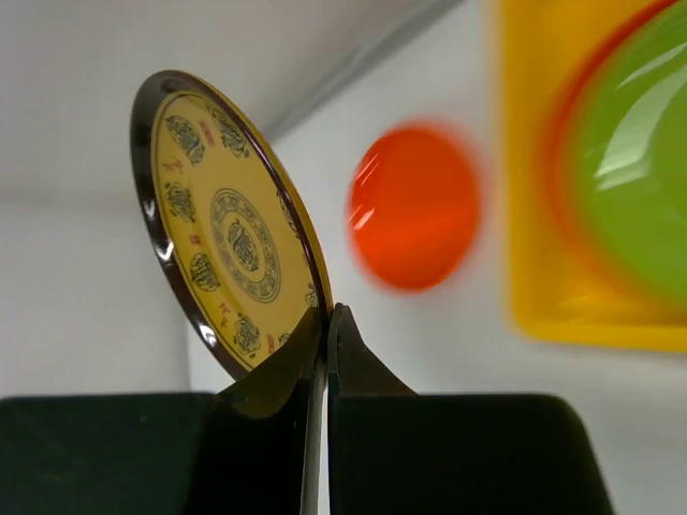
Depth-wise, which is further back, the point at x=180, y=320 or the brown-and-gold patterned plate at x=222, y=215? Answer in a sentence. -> The point at x=180, y=320, it's more distant.
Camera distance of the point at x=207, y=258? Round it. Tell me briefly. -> About 21 centimetres from the camera.
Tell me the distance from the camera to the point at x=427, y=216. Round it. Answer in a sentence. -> That's 37 centimetres.
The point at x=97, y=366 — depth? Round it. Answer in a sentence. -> I'd estimate 74 centimetres.
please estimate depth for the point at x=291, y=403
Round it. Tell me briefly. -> 7 centimetres from the camera.
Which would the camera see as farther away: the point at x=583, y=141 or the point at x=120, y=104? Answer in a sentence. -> It's the point at x=120, y=104.
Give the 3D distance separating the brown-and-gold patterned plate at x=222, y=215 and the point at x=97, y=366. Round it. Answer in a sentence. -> I'd say 71 centimetres.
